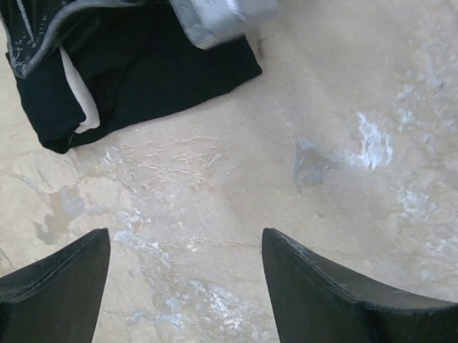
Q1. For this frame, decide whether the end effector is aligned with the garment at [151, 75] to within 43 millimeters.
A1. Yes

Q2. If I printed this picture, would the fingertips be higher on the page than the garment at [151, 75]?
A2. No

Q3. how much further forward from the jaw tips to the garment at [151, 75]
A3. 130 millimeters

